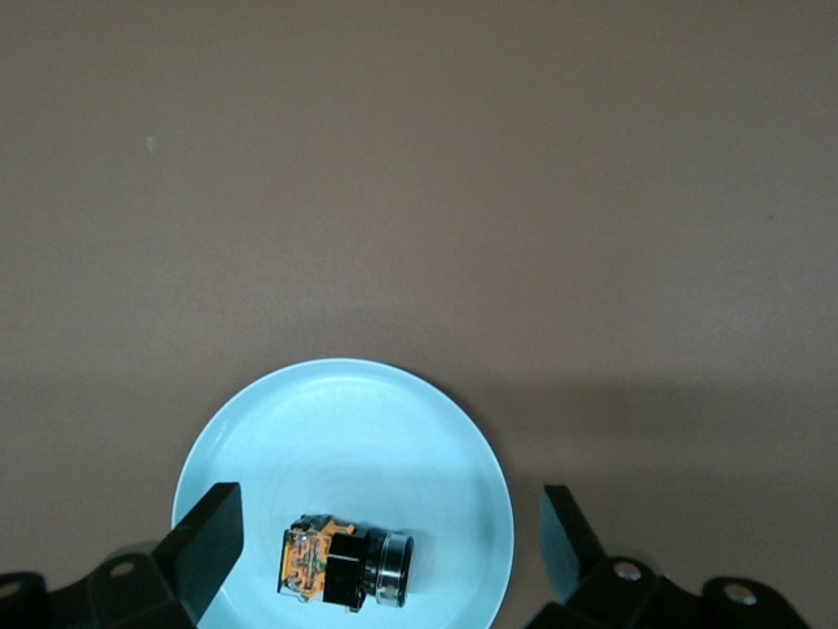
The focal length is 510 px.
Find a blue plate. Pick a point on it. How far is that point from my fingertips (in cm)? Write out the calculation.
Where the fingertips would meet: at (391, 512), depth ≈ 16.4 cm
Blue plate: at (350, 439), depth ≈ 28.8 cm
Ahead = object depth − fingertip depth = 28.8 − 16.4 = 12.4 cm
Right of the fingertips ≈ -3.1 cm
Down from the fingertips ≈ 0.6 cm
Distance = √(ahead² + right² + down²) = √(12.4² + (-3.1)² + 0.6²) = 12.8 cm
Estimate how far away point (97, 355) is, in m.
0.304
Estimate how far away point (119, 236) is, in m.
0.307
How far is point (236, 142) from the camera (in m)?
0.306
